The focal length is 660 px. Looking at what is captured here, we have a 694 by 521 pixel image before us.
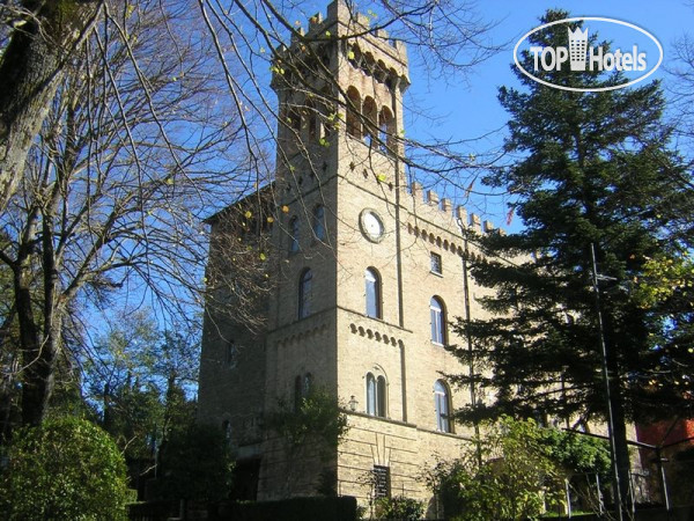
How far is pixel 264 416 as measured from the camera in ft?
76.3

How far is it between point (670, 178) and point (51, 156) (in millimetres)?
13440

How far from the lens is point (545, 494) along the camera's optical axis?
45.2 ft

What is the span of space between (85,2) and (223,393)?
23.4 meters

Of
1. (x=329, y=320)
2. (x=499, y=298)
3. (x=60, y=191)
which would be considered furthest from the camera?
(x=329, y=320)

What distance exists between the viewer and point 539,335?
19.0 metres

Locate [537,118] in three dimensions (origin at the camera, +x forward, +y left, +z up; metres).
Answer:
(19.66, -5.71, 4.25)

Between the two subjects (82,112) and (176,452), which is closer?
(82,112)

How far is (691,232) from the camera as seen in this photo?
48.8ft

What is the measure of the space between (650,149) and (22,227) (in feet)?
37.1

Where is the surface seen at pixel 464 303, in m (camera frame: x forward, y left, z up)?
(29.92, -5.36, -1.98)

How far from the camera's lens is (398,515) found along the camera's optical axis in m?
20.2

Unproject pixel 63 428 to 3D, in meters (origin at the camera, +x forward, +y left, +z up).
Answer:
(10.87, 4.71, -2.79)

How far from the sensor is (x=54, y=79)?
19.3ft

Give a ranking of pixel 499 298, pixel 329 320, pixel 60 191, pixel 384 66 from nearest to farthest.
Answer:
pixel 60 191, pixel 499 298, pixel 329 320, pixel 384 66

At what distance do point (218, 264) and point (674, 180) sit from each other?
8.78 m

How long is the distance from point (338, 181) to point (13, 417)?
44.7ft

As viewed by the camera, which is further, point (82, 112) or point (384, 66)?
point (384, 66)

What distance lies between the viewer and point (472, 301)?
30.3 metres

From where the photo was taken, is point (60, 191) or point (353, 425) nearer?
point (60, 191)

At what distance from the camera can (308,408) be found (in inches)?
802

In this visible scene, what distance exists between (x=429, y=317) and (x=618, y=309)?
11366mm

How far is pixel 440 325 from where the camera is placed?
2848 centimetres
